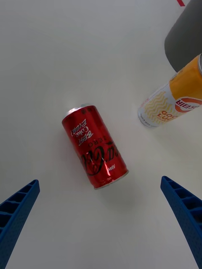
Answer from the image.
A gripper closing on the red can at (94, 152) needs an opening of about 4.9 cm.
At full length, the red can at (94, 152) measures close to 10.2 cm.
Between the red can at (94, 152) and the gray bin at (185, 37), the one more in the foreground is the red can.
